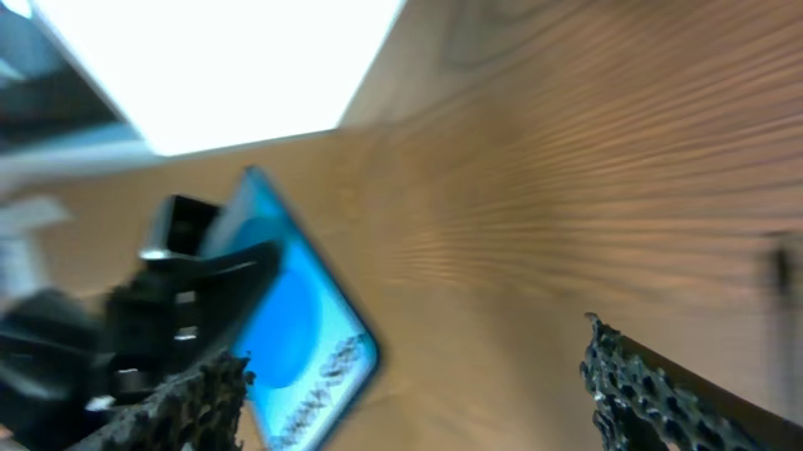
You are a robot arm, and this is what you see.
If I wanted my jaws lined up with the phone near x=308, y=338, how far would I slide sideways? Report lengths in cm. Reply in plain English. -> The side offset from the fingertips to the phone near x=308, y=338 works out to 3.9 cm to the left.
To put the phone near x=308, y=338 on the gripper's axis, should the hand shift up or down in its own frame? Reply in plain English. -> For pointing at the phone near x=308, y=338, the required vertical shift in the tool frame is down.
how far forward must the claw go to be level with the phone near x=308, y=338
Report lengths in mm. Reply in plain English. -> The approach-axis offset between the TCP and the phone near x=308, y=338 is 68 mm.
